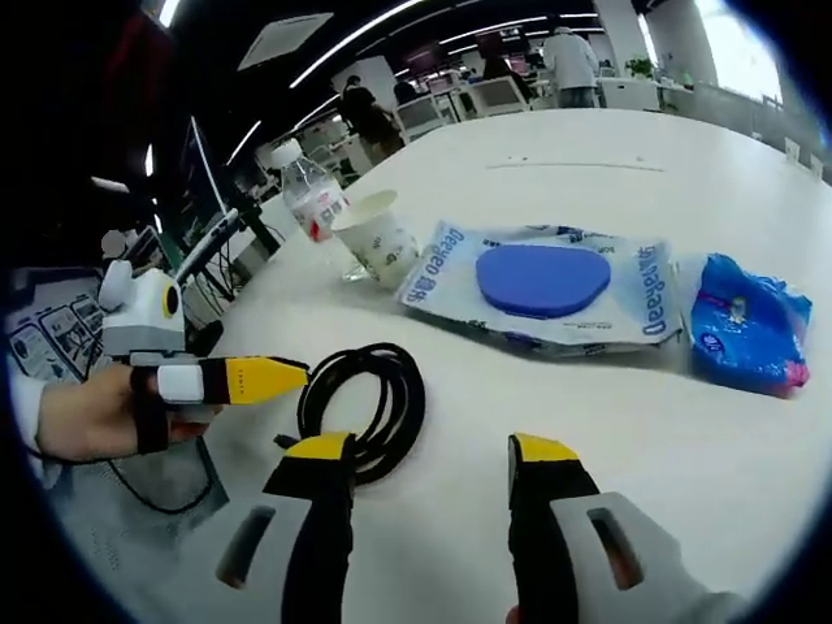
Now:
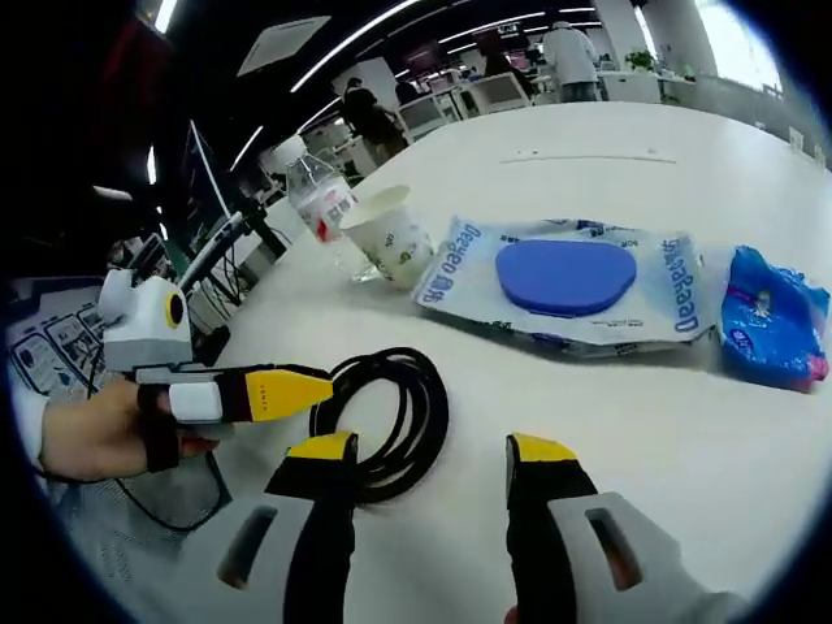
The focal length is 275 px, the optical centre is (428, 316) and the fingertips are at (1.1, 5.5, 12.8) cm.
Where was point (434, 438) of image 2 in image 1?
[411, 426]
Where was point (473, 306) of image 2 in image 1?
[453, 306]
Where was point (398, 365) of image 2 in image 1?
[382, 360]
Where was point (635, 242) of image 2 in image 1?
[611, 248]
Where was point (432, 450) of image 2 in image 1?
[409, 437]
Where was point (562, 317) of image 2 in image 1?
[535, 318]
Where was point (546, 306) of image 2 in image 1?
[521, 307]
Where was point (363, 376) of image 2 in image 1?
[348, 369]
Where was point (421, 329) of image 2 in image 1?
[404, 327]
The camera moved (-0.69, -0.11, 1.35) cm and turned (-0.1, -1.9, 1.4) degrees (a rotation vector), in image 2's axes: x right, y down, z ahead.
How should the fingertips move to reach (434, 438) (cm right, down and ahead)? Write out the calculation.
In image 1: (411, 426)
Lens distortion: too large to triangulate
Depth ~ 14.0 cm
Right of the camera ~ 0.3 cm
Down from the camera ~ 6.7 cm
From the fingertips = (right, down, depth) - fingertips = (0.3, 6.7, 14.0) - (1.1, 5.5, 12.8) = (-0.8, 1.2, 1.2) cm
If I closed now, would that point be between the fingertips? maybe
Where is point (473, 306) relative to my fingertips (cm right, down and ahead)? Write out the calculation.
In image 1: (453, 306)
Lens distortion: too large to triangulate
Depth ~ 19.4 cm
Right of the camera = (x - centre x) * depth / focal length = (473 - 428) * 19.4 / 275 = 3.2 cm
Down from the camera = (y - centre y) * depth / focal length = (306 - 316) * 19.4 / 275 = -0.7 cm
From the fingertips = (right, down, depth) - fingertips = (3.2, -0.7, 19.4) - (1.1, 5.5, 12.8) = (2.1, -6.2, 6.6) cm
If I closed now, would that point be between the fingertips? no
